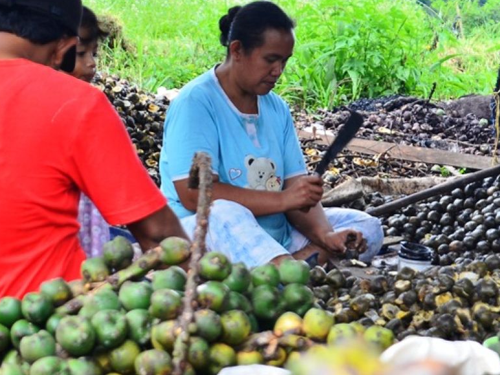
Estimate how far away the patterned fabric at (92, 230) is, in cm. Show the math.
Endpoints: (83, 193), (88, 258)
Real size ≈ 22.7 cm
Size in pixels = √((88 − 83)² + (258 − 193)²) = 65 px
Focal length ≈ 840 px
Distance from the camera = focal length × real size / size in pixels = 840 × 22.7 / 65 = 293.4 cm
